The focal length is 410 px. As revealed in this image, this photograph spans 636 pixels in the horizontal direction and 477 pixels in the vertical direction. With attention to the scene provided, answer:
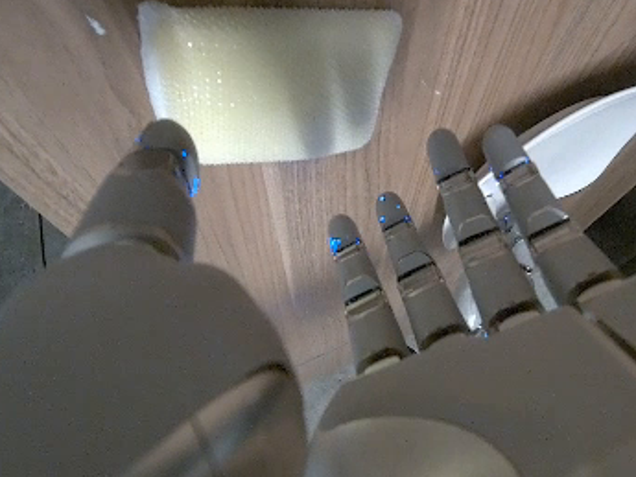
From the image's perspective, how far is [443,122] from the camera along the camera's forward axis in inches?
11.39

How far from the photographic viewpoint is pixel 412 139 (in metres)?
0.294

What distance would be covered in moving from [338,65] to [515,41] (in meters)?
0.127

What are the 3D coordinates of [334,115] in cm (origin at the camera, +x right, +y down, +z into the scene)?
(1.1, -6.2, 22.7)

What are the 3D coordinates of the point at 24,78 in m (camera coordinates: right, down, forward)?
(-0.105, -0.054, 0.175)

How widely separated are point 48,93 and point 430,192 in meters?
0.287

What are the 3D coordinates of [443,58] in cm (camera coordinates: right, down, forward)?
(7.5, -9.8, 23.4)

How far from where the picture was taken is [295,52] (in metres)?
0.187

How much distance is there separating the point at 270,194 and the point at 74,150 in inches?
4.47

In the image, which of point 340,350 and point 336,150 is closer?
point 336,150

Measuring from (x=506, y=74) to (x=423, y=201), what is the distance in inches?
5.66

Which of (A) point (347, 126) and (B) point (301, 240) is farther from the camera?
(B) point (301, 240)

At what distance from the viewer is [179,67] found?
0.176 meters

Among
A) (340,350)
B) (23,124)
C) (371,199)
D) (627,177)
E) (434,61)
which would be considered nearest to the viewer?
(23,124)

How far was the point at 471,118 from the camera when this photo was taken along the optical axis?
29.7cm

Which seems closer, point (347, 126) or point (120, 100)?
point (120, 100)

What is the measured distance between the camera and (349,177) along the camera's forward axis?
30.9 centimetres

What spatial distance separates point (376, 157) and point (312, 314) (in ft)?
0.990

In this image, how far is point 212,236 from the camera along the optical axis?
31.5 centimetres

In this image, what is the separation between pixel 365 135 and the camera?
25.0 centimetres

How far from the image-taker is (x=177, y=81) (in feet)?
0.596

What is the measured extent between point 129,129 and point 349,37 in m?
0.108

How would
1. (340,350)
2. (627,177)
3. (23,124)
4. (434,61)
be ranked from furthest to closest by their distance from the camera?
(340,350) > (627,177) > (434,61) > (23,124)
